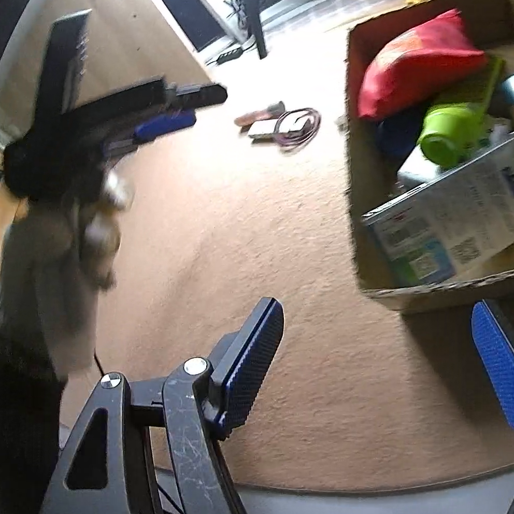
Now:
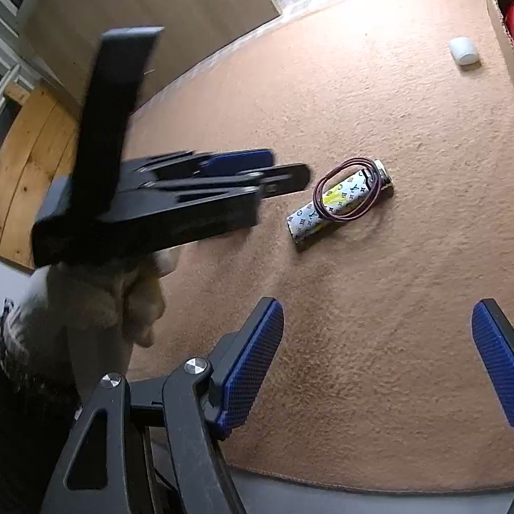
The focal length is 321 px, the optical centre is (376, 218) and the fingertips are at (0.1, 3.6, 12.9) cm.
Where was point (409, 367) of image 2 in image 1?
[292, 387]
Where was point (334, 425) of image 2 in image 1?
[248, 434]
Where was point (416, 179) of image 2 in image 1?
[295, 235]
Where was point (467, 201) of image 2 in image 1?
[331, 250]
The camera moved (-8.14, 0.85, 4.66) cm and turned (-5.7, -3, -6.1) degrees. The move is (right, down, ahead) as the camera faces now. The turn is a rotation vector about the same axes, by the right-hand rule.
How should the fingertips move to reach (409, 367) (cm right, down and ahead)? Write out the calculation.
Same point in image 1: (292, 387)
Lens distortion: too large to triangulate
Depth ≈ 17.3 cm
Right of the camera ≈ 2.0 cm
Down from the camera ≈ 8.8 cm
Offset = (right, down, depth) - fingertips = (2.0, 8.8, 17.3) - (0.1, 3.6, 12.9) = (1.9, 5.2, 4.4) cm
If I closed now, would that point be between the fingertips? no
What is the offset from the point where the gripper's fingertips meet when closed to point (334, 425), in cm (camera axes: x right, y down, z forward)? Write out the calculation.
Same point in image 1: (248, 434)
Lens distortion: too large to triangulate
Depth ≈ 17.2 cm
Right of the camera ≈ -2.7 cm
Down from the camera ≈ 13.2 cm
Offset = (right, down, depth) - fingertips = (-2.7, 13.2, 17.2) - (0.1, 3.6, 12.9) = (-2.8, 9.6, 4.3) cm
If I closed now, would that point be between the fingertips? no
